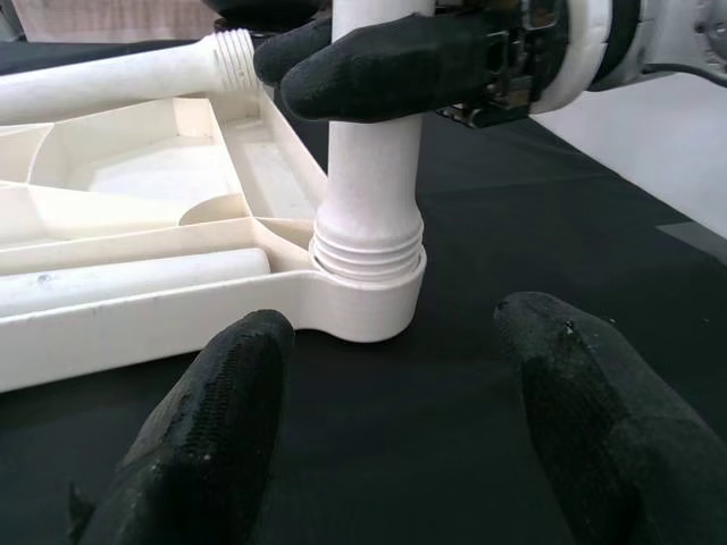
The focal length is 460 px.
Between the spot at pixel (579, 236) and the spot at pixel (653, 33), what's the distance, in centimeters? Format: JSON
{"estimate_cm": 17.1}
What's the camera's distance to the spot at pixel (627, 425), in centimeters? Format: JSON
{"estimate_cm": 6.1}
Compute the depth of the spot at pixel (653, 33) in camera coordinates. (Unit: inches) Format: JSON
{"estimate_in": 6.7}
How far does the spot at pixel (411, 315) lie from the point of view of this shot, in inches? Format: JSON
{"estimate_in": 8.8}
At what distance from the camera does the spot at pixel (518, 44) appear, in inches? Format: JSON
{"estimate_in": 5.9}
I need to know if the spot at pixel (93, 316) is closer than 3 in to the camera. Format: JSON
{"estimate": false}
